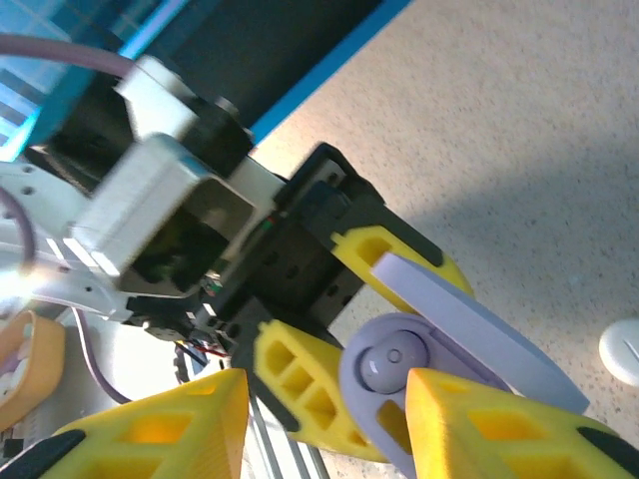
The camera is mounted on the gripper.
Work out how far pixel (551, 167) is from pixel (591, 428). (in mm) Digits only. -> 375
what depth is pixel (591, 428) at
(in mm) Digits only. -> 63
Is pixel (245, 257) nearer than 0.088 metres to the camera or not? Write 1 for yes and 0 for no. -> 0
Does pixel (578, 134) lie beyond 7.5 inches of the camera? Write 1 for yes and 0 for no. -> 1
